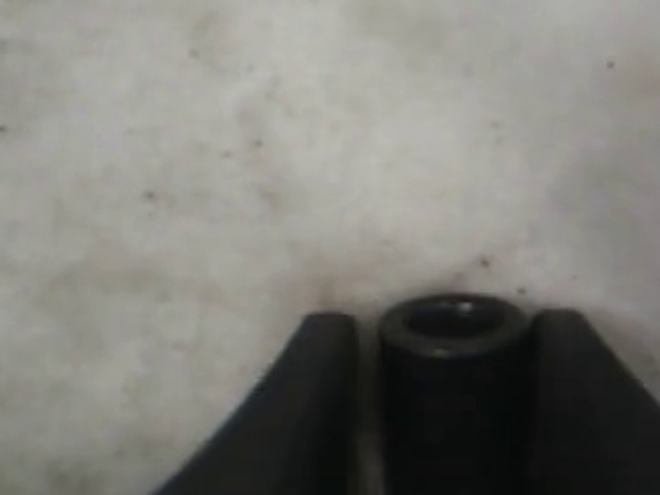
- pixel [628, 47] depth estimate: 11 centimeters
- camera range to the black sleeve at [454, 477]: 11 centimeters
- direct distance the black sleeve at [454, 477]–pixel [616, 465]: 3 centimeters
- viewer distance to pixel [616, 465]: 8 centimeters
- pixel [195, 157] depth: 13 centimeters
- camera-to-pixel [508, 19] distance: 12 centimeters
